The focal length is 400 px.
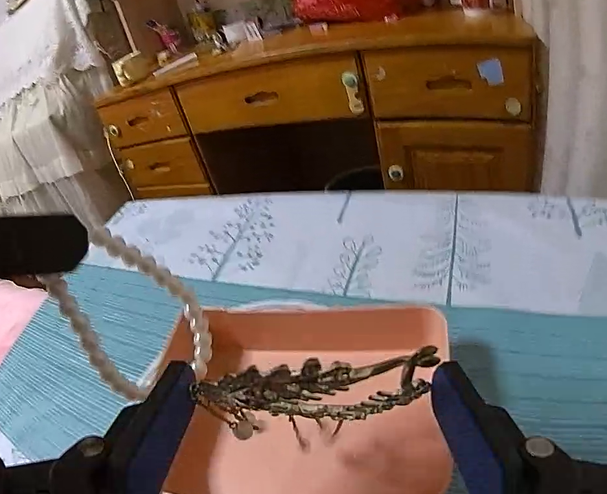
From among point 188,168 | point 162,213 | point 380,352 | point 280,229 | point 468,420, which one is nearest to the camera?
point 468,420

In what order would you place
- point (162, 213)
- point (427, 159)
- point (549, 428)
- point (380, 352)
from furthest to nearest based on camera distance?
point (427, 159) > point (162, 213) > point (380, 352) > point (549, 428)

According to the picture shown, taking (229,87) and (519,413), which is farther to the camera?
(229,87)

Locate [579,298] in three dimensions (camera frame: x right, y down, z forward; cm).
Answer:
(20.1, 3.6, 23.7)

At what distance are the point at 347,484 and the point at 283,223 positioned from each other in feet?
0.860

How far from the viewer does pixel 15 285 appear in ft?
2.437

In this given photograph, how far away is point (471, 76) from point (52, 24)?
1278mm

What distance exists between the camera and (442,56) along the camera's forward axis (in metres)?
0.648

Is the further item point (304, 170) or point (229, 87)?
point (304, 170)

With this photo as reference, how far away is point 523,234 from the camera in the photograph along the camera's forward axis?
300 mm

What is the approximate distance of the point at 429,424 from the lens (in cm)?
20.6

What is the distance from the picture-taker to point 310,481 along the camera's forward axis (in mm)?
197

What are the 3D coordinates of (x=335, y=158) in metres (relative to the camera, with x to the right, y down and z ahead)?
(0.109, -0.302, 1.328)

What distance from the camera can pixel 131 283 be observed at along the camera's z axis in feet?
1.277

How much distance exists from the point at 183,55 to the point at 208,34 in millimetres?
170

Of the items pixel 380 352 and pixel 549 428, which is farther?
pixel 380 352

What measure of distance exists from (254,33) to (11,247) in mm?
1038

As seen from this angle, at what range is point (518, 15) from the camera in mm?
693

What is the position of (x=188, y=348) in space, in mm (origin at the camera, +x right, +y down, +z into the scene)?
(-79, 69, 259)

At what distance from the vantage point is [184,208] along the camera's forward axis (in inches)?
18.77

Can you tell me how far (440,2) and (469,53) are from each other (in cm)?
43.0

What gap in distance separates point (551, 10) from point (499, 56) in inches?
6.40

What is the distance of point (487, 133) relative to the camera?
716 mm
